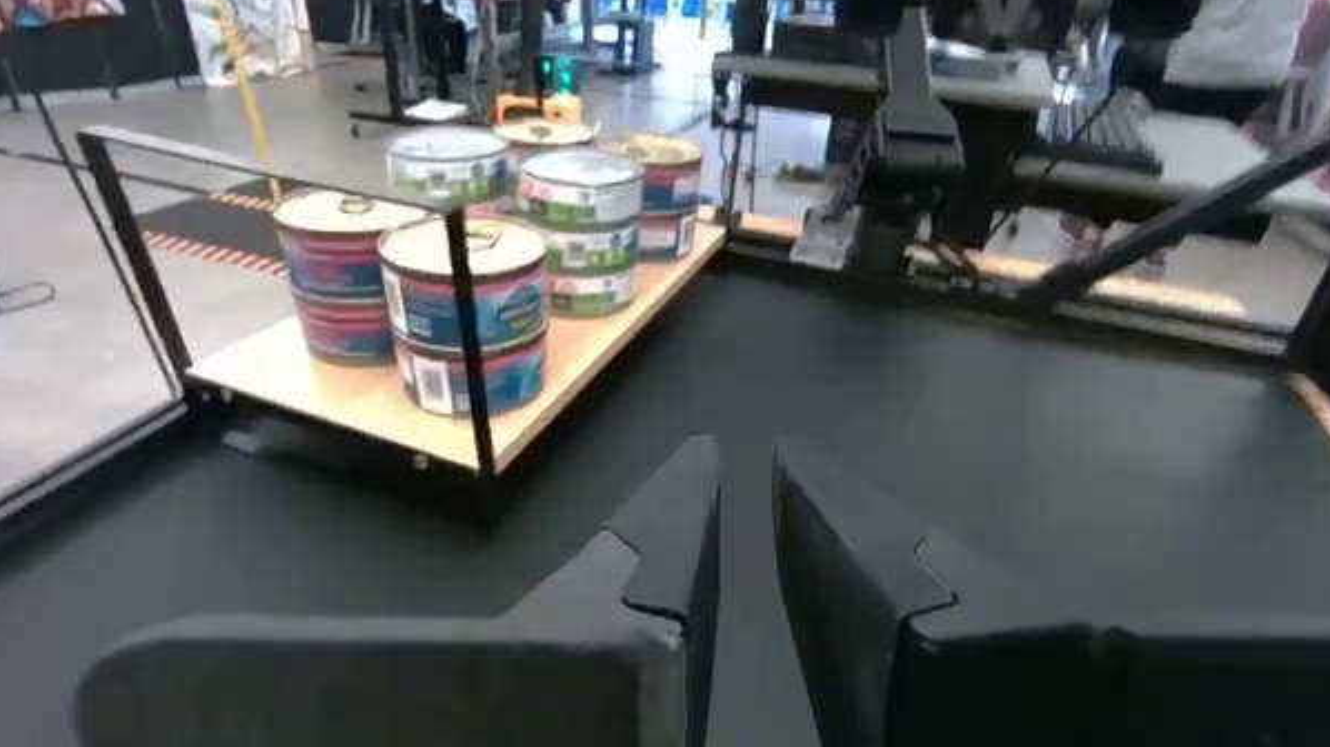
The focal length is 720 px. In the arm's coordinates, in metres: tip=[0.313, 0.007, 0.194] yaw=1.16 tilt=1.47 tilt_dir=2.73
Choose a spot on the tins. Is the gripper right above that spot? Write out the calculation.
Tins: at (514, 307)
Going straight down, the gripper lands: below the image
Offset right in the image ~ -0.084 m
Offset up in the image ~ 0.249 m
Image right, in the arm's axes = (cos(yaw), sin(yaw)) = (cos(1.16), sin(1.16)) = (0.399, 0.917)
Image up, in the arm's axes = (-sin(yaw), cos(yaw)) = (-0.917, 0.399)
Move = offset right * image right + offset up * image up = -0.084 * (0.399, 0.917) + 0.249 * (-0.917, 0.399) = (-0.262, 0.022) m
Target = tip + move = (0.313, 0.007) + (-0.262, 0.022) = (0.051, 0.029) m
Distance to move = sqrt((-0.262)**2 + 0.022**2) = 0.263 m
Lined up (within 0.02 m)? 0.263 >= 0.02, so no
